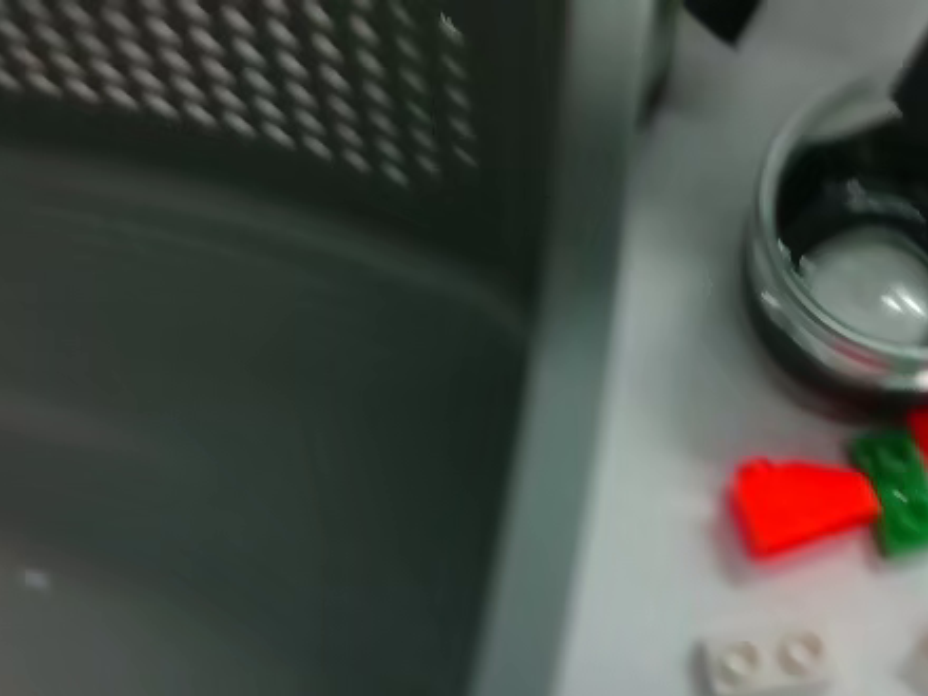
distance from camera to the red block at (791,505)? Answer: About 323 mm.
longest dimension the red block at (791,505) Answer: About 33 mm.
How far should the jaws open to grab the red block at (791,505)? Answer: About 20 mm.
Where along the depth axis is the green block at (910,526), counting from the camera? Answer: About 325 mm.
